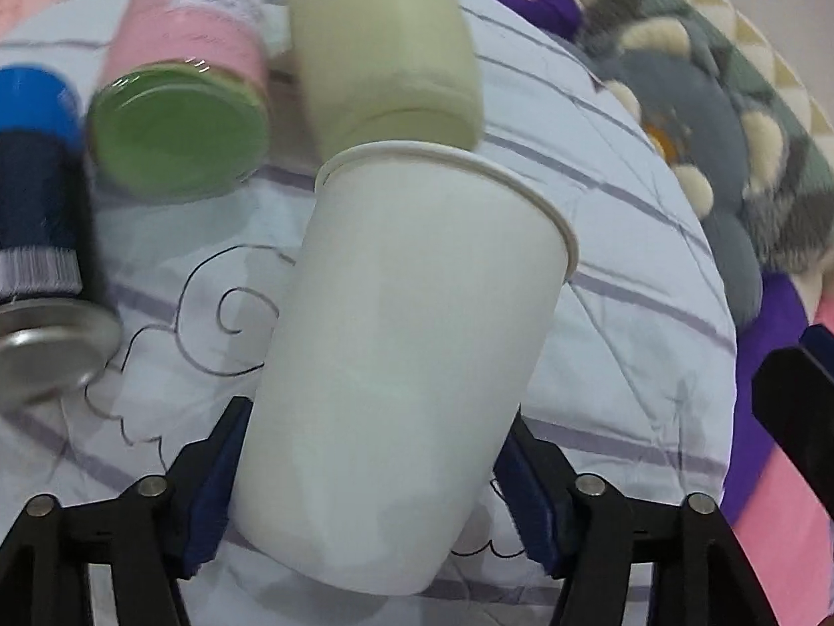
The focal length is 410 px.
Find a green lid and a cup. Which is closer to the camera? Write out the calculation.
Green lid: pixel (174, 129), depth ~ 11.2 cm
Cup: pixel (434, 265), depth ~ 7.8 cm
Depths: 7.8 < 11.2
Closer: cup
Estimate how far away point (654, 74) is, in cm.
47.7
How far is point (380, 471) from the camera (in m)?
0.074
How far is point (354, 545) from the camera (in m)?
0.071
